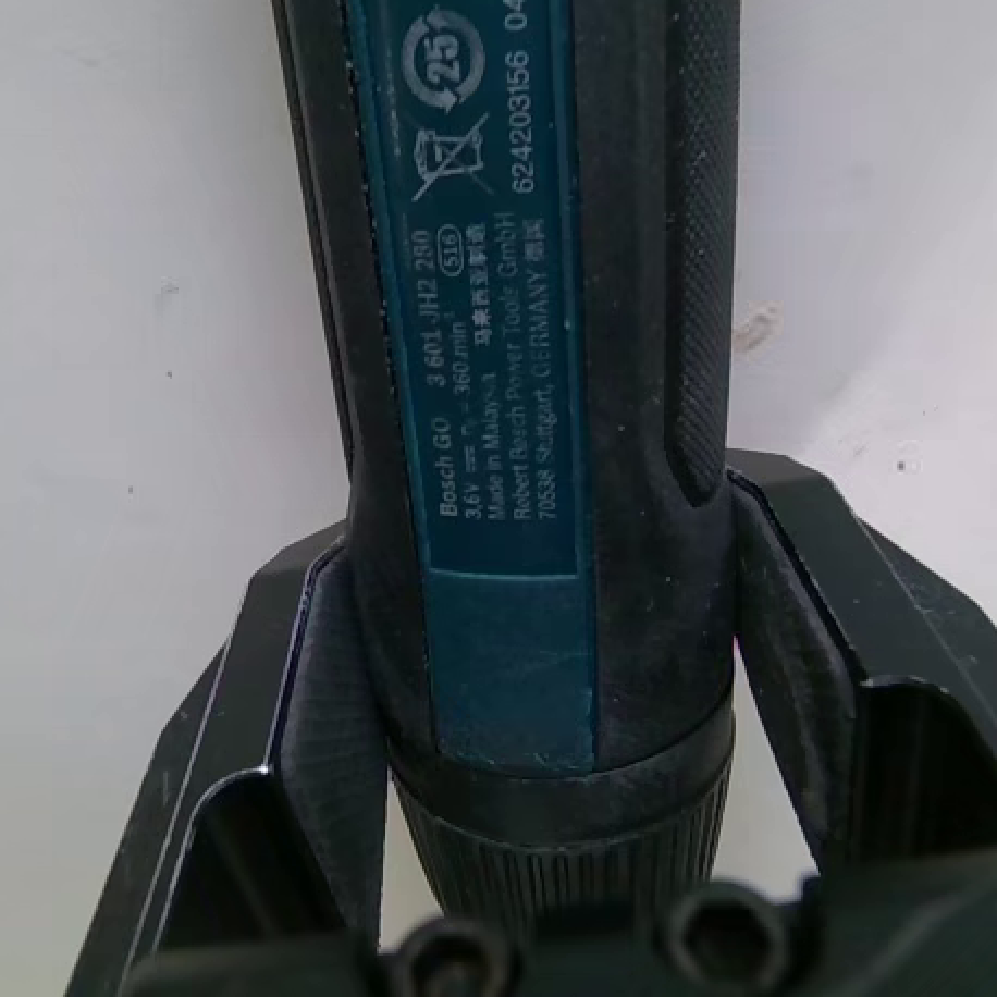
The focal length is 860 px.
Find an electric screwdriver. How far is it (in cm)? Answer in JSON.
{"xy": [517, 116], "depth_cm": 5.8}
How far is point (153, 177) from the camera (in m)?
0.091
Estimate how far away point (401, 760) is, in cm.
8.6
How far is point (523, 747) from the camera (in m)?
0.078
